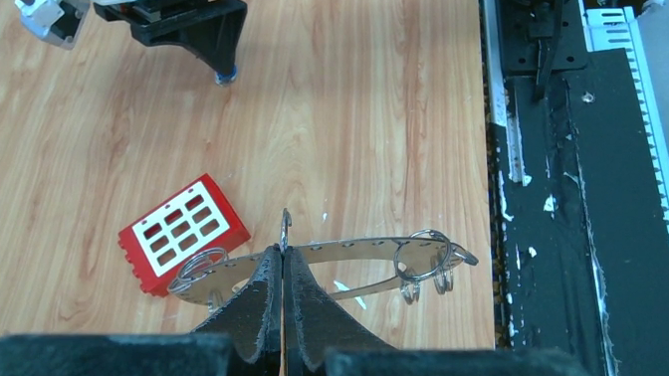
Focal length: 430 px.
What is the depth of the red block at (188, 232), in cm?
36.3
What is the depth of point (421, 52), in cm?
42.6
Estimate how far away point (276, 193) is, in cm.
40.0
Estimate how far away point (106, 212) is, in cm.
42.7
